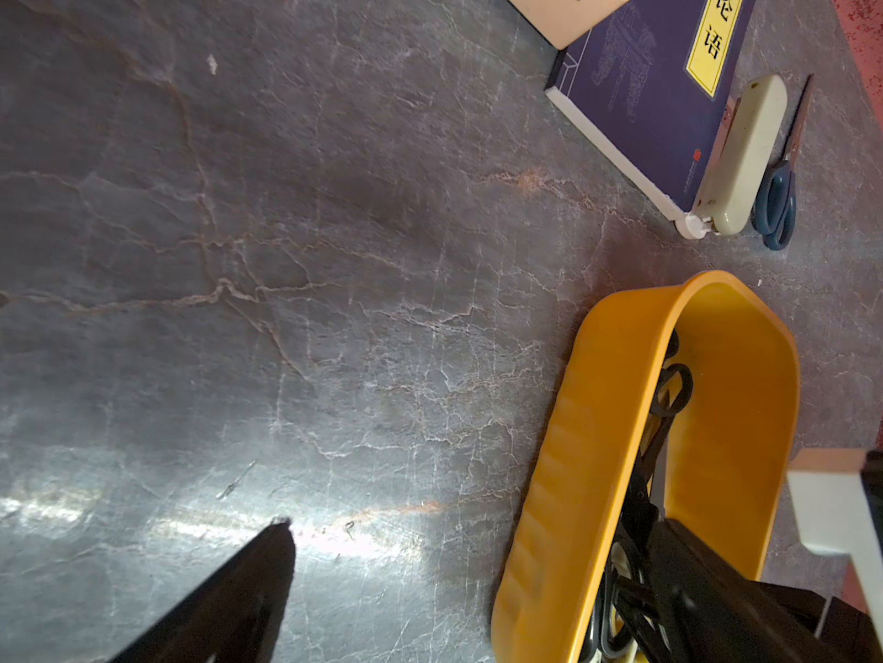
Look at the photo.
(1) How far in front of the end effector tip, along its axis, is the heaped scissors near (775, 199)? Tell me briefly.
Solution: Roughly 28.2 cm.
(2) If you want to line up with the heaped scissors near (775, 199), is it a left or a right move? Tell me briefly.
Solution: My answer: right.
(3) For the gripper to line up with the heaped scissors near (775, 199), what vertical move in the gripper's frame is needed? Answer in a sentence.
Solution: I'd say 3.5 cm up.
